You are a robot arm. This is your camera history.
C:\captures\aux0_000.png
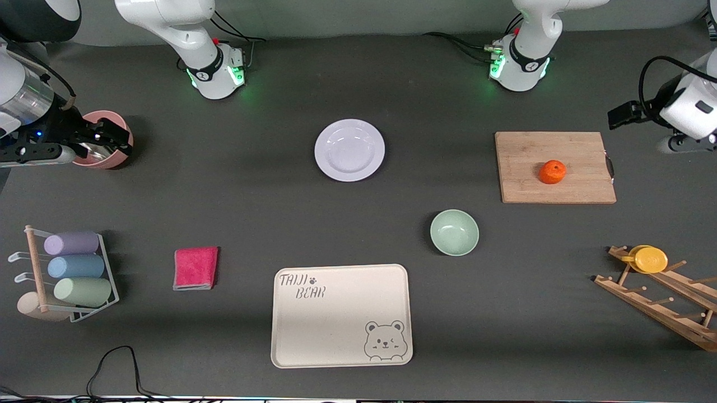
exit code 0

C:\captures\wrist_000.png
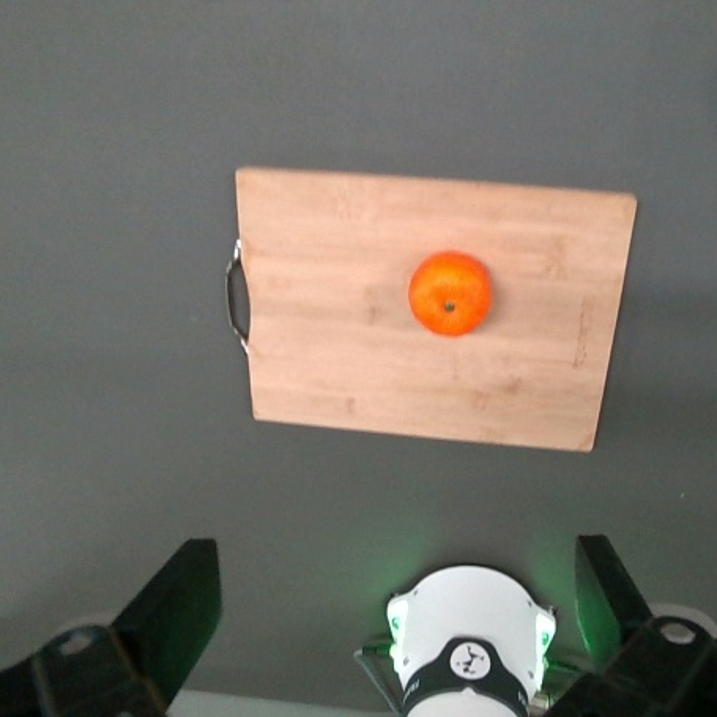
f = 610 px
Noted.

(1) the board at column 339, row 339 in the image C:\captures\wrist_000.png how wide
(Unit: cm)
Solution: 32.6 centimetres.
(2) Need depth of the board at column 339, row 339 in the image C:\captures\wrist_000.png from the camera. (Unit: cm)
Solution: 55.8 centimetres.
